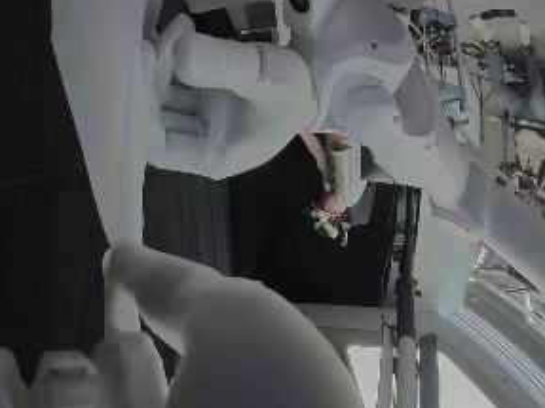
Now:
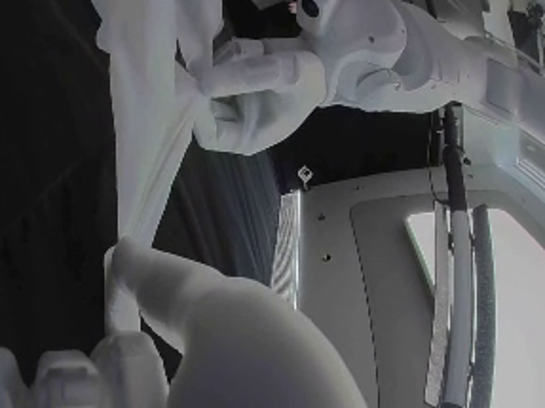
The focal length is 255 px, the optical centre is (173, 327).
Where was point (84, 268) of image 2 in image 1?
[8, 286]
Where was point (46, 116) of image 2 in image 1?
[21, 116]
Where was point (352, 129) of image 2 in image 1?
[309, 258]
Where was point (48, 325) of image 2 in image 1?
out of view
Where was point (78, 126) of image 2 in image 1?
[49, 142]
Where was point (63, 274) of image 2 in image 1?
out of view
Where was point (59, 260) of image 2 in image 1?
out of view
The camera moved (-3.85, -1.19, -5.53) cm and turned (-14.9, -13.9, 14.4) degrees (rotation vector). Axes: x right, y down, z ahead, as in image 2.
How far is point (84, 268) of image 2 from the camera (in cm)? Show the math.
In image 1: (8, 286)
Lens distortion: too large to triangulate
Depth ~ 54.5 cm
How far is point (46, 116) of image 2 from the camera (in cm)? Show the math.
In image 1: (21, 116)
Lens distortion: too large to triangulate
Depth ~ 44.9 cm
